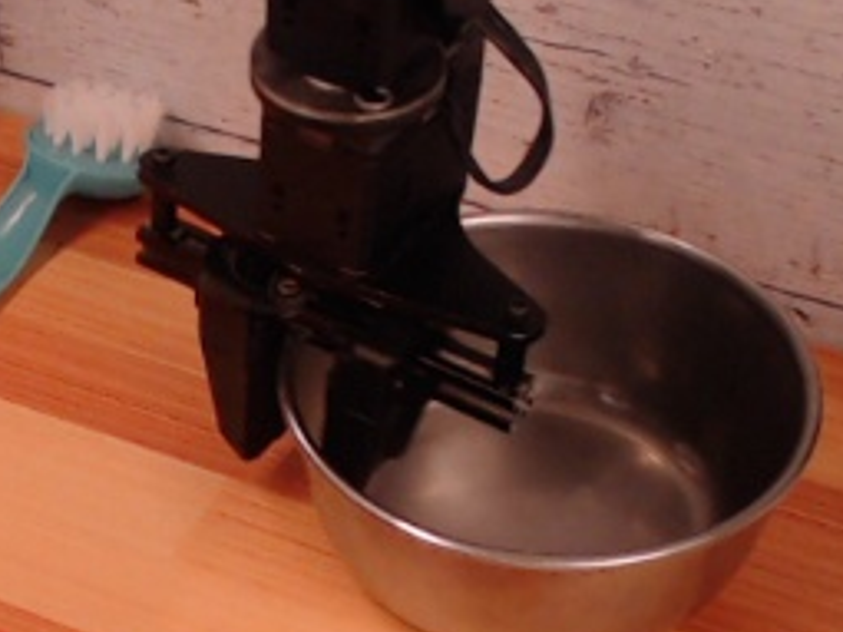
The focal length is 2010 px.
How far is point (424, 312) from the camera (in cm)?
42.5
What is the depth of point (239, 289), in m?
0.452
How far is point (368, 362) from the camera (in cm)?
43.6
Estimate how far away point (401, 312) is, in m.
0.438
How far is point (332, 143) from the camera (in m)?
0.408
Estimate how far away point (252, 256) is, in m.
0.451
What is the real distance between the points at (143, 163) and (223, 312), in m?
0.038
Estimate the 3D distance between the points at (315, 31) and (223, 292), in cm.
7.5
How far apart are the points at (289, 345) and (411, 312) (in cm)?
5.8
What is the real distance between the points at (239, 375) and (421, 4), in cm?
10.5
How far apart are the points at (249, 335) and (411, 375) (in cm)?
4.0
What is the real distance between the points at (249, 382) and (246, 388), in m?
0.002
